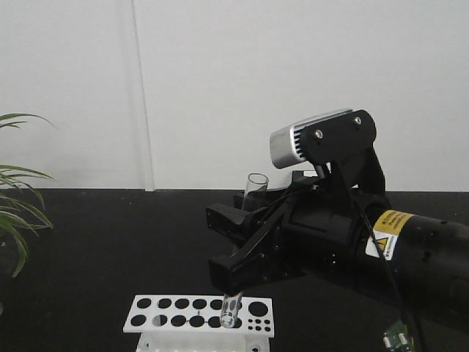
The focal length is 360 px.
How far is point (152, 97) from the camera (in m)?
0.963
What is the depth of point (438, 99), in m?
0.957
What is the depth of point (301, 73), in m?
0.933
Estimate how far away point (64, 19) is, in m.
0.885
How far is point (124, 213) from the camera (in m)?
0.993
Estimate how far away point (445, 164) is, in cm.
102.8
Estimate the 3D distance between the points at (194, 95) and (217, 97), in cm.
6.1
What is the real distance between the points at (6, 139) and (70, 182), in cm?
20.5
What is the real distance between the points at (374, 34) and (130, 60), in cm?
61.8
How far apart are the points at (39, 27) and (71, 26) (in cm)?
8.0
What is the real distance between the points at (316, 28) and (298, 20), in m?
0.048
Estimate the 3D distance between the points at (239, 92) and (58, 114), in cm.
50.1
